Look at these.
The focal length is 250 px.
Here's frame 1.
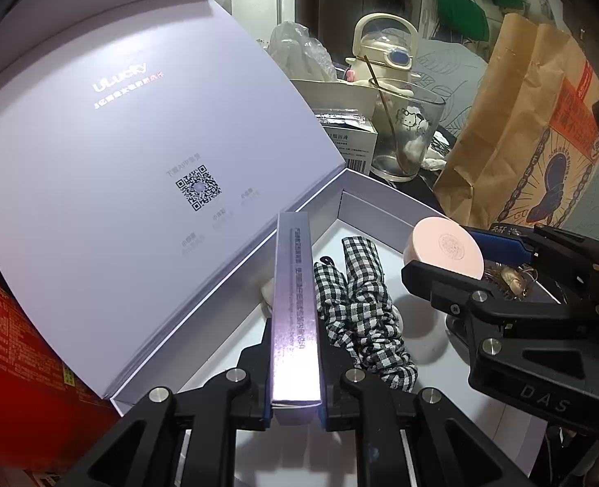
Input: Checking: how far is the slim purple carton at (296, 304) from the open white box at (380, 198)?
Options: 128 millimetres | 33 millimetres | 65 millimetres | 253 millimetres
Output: 128 millimetres
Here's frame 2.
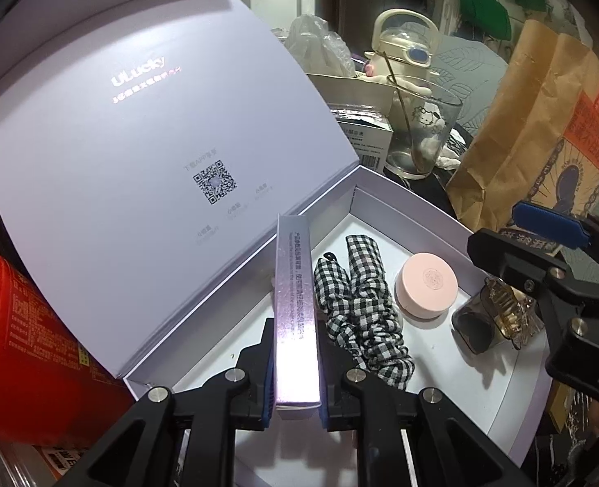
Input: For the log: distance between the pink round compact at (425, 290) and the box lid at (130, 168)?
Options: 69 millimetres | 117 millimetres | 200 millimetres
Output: 200 millimetres
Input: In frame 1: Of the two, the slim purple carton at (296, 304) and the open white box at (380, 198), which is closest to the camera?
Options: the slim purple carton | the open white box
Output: the slim purple carton
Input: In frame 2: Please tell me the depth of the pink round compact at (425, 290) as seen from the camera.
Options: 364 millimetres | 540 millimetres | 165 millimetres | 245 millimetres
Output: 165 millimetres
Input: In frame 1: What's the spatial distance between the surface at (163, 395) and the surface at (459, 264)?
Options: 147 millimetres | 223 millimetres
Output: 147 millimetres
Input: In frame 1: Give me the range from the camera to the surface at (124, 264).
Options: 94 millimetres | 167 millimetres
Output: 94 millimetres
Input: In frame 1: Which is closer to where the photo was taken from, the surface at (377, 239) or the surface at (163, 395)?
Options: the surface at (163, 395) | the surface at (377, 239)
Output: the surface at (163, 395)
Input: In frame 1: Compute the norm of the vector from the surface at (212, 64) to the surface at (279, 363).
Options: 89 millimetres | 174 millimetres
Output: 174 millimetres
